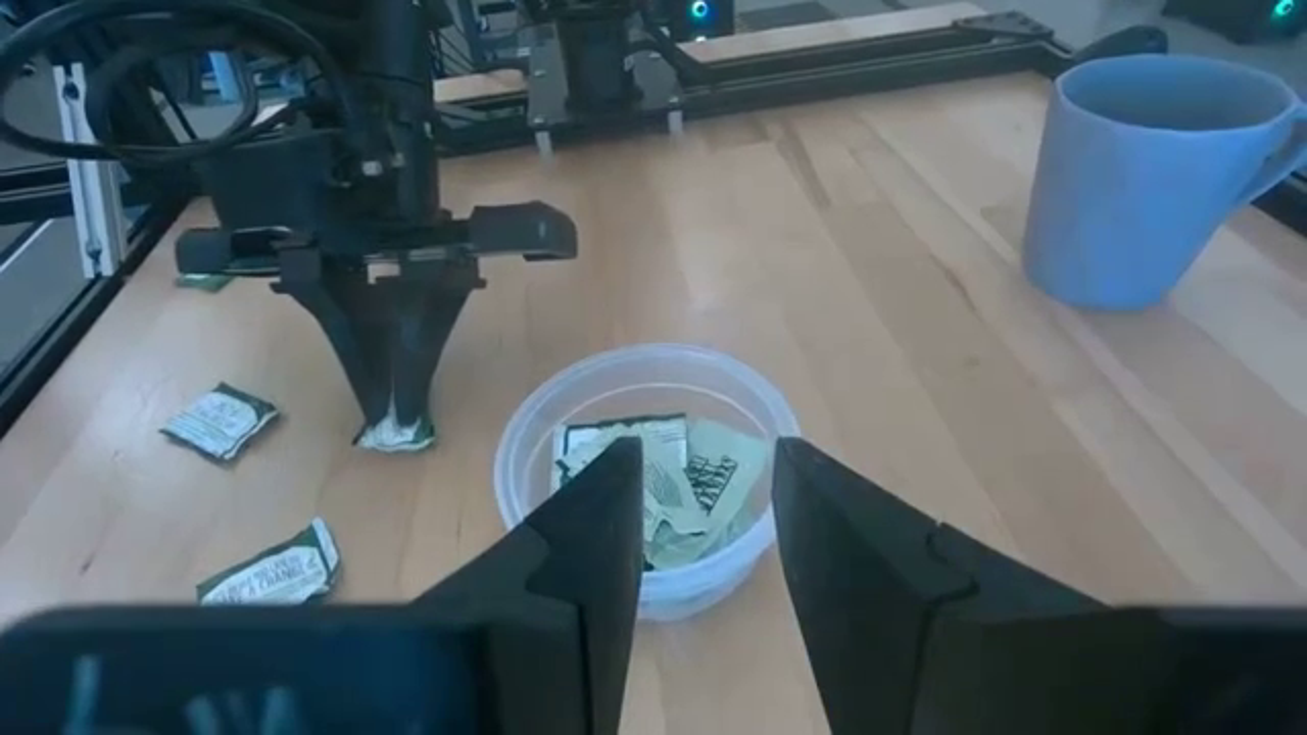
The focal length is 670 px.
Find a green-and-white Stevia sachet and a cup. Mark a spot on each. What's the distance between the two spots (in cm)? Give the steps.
Green-and-white Stevia sachet: at (288, 574), depth ~ 26.4 cm
Cup: at (1118, 221), depth ~ 30.1 cm
Gap across the image ~ 38.9 cm
Depth gap = 30.1 - 26.4 = 3.7 cm
Total distance = sqrt(gap across the image**2 + depth gap**2) = sqrt(38.9**2 + 3.7**2) = 39.1 cm
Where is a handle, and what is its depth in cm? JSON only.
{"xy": [1277, 170], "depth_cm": 28.7}
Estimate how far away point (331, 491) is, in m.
0.30
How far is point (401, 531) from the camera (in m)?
0.28
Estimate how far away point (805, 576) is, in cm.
9.1
